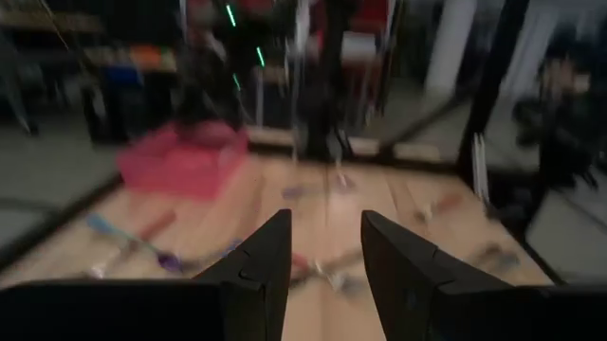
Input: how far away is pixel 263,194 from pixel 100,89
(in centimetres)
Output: Approximately 274.2 centimetres.
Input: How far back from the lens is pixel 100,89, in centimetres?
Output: Approximately 262.0 centimetres.
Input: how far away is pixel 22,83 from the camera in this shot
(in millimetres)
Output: Approximately 3028 millimetres.
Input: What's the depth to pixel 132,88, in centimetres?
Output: Approximately 265.1 centimetres.
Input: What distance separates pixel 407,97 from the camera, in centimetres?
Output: Approximately 511.3 centimetres.
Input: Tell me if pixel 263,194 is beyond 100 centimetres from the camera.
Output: No.
